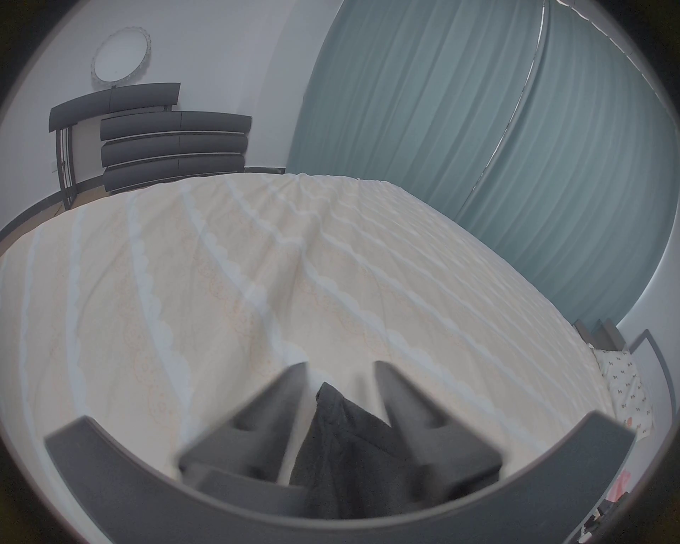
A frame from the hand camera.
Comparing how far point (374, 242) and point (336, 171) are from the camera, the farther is point (336, 171).
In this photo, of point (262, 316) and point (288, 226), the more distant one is point (288, 226).
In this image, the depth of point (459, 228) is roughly 74 cm.
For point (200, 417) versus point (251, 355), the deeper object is point (251, 355).
